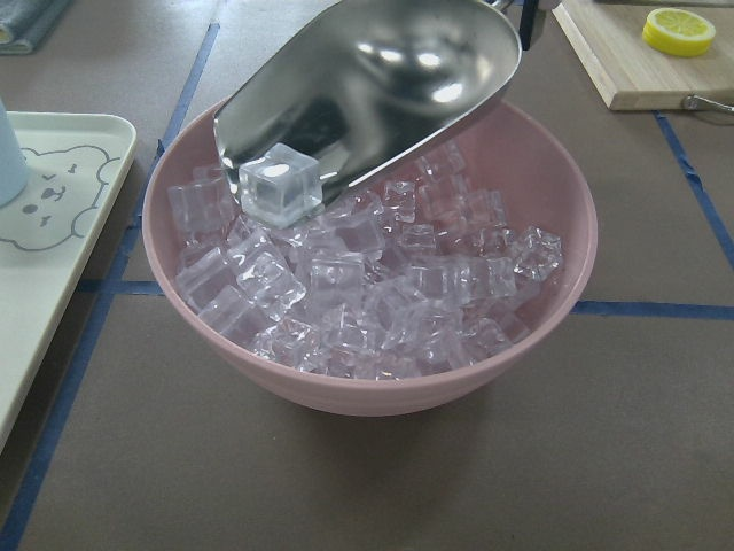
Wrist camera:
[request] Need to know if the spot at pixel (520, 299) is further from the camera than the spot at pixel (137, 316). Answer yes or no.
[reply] no
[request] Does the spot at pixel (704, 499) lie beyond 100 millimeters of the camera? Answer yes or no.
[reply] yes
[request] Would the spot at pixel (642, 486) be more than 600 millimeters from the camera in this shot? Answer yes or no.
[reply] no
